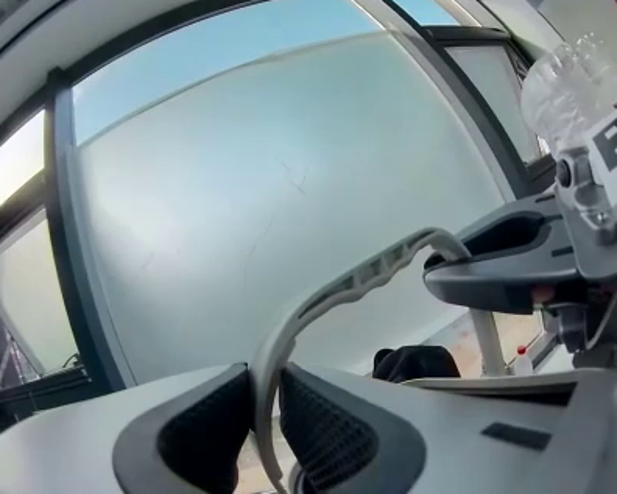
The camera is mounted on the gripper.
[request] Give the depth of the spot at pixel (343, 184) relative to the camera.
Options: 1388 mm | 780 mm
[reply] 780 mm
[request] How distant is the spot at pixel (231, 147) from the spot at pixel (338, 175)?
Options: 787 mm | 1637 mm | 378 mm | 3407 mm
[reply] 378 mm
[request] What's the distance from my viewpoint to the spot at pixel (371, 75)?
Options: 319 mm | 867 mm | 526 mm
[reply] 867 mm
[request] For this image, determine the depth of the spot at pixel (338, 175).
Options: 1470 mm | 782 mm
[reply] 782 mm
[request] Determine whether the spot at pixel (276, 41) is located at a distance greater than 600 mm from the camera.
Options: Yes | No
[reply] Yes
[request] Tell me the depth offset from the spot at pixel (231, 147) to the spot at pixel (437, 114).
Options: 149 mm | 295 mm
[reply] 149 mm
